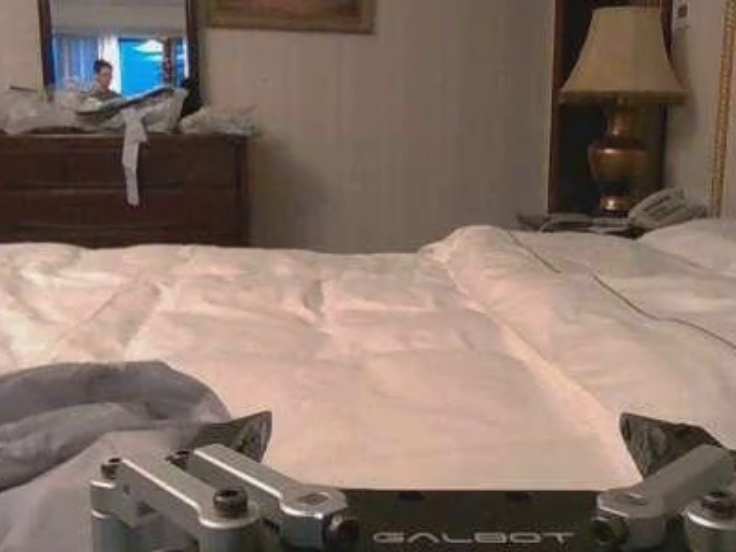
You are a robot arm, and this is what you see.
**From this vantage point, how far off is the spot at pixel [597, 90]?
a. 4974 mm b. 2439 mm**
b.

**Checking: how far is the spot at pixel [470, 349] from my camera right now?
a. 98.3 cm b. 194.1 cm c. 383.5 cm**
a.

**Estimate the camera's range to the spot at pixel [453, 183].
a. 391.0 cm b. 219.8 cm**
a.

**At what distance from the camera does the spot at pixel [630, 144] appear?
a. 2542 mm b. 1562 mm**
a.

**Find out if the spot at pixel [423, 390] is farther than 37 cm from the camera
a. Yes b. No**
a.

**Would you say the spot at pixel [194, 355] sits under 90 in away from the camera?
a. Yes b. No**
a.

